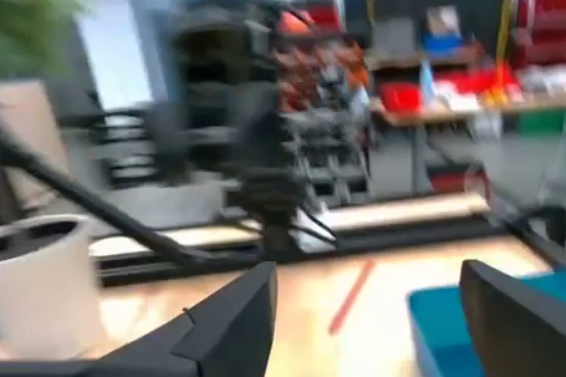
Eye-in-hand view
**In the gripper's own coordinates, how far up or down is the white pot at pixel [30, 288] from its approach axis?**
down: 0.16 meters

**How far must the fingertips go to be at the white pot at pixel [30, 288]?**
0.42 meters

